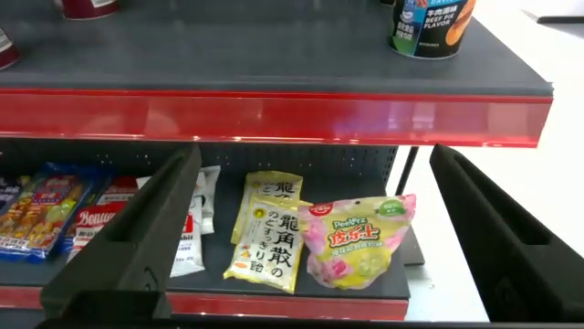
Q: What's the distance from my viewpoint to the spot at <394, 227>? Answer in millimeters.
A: 464 millimeters
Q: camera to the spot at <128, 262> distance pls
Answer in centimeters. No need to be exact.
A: 7 centimeters
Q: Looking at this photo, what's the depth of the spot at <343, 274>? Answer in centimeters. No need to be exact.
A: 51 centimeters
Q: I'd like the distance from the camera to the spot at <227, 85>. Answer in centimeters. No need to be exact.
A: 23 centimeters
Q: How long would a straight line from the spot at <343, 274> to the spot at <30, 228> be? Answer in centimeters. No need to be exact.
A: 62 centimeters
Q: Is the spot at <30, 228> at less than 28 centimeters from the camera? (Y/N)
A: N
